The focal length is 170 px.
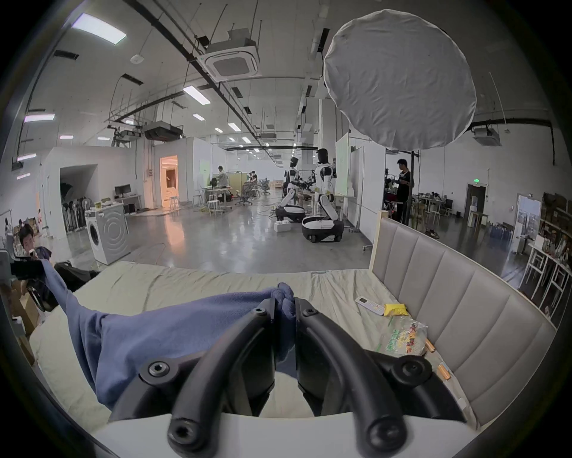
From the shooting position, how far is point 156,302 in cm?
63.9

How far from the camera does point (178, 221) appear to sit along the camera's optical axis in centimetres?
422.2

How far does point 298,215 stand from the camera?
3.966 metres

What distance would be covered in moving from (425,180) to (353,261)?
6316 mm

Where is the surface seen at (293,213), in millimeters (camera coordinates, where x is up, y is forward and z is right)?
(366, 3937, 177)

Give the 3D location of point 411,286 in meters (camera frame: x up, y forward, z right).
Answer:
(-0.254, 0.594, 0.557)

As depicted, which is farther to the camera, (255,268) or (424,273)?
(255,268)

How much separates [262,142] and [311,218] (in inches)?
218.35

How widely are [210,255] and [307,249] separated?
148.5cm

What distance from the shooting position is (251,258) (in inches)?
90.07

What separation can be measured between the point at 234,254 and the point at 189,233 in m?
1.613

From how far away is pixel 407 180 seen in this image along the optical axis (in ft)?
10.306

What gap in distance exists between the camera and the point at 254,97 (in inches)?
219.94

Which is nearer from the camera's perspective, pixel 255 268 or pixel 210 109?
pixel 255 268

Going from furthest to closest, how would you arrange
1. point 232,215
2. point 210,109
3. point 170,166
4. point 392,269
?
point 170,166, point 210,109, point 232,215, point 392,269

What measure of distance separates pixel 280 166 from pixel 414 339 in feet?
23.675

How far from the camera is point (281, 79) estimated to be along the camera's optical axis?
4.628 metres

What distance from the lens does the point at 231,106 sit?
4.562 metres

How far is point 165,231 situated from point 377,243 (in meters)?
4.225

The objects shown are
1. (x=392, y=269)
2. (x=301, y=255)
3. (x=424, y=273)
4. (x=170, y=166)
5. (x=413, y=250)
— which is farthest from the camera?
(x=170, y=166)

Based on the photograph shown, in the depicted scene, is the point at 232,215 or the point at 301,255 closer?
the point at 301,255

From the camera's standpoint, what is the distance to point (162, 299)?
0.672m

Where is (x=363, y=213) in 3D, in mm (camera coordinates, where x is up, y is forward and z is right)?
(308, 3105, 1507)
